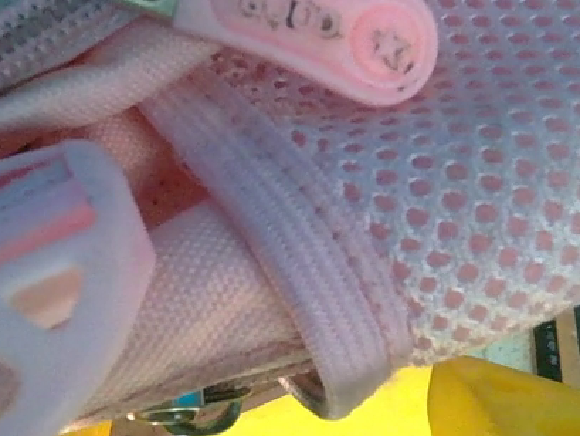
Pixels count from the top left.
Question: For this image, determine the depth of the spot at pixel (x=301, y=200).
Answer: 60 millimetres

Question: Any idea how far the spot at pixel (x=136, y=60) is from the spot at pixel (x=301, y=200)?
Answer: 25 millimetres

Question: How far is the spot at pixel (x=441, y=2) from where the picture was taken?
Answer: 73 millimetres

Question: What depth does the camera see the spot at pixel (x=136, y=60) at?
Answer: 62 millimetres

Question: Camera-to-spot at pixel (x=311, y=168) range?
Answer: 62 millimetres

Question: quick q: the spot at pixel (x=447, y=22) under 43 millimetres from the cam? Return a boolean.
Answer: false

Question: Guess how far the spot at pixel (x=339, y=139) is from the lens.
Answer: 65 millimetres

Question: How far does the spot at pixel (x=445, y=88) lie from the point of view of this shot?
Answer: 68 millimetres

